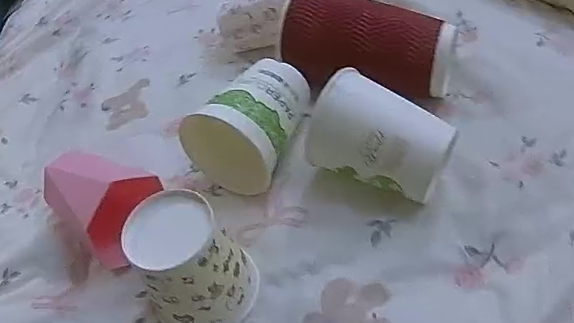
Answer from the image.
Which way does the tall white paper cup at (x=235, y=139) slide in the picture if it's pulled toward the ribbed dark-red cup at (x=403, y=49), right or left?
Right
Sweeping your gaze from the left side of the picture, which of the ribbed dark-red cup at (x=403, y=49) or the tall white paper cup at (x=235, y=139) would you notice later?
The ribbed dark-red cup
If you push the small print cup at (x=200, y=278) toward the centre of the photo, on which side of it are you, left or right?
Left
